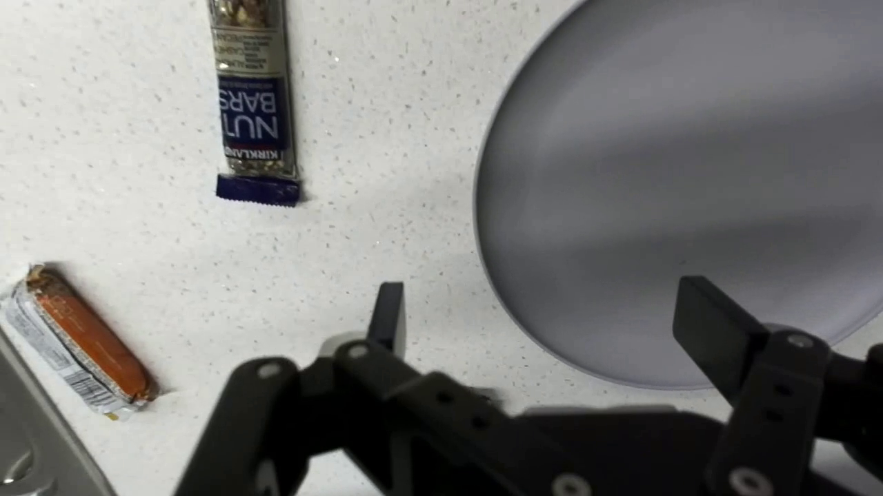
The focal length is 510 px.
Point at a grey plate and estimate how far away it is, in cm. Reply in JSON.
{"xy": [621, 173], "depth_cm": 29.0}
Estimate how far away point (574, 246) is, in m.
0.310
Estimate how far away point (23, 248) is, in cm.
33.3
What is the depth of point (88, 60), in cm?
27.9
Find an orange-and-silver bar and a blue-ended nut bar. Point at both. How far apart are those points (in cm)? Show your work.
Orange-and-silver bar: at (96, 344), depth ~ 34.7 cm
Blue-ended nut bar: at (251, 113), depth ~ 27.1 cm
Gap in the image plane ~ 19.3 cm
Depth gap = 34.7 - 27.1 = 7.6 cm
Total distance = sqrt(gap in the image plane**2 + depth gap**2) = sqrt(19.3**2 + 7.6**2) = 20.7 cm
